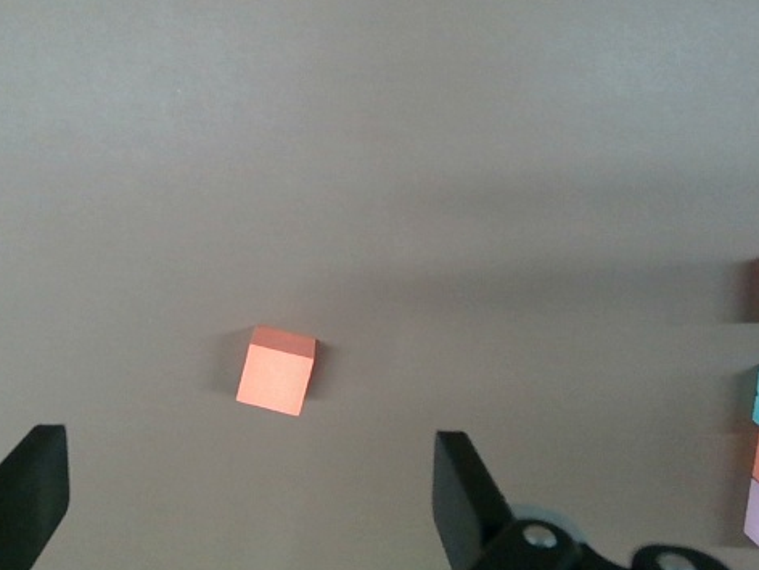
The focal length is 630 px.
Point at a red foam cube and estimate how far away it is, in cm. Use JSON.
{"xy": [280, 356], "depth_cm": 58.6}
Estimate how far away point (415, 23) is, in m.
0.59
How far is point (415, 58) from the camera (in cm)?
59.2
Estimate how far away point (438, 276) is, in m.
0.62
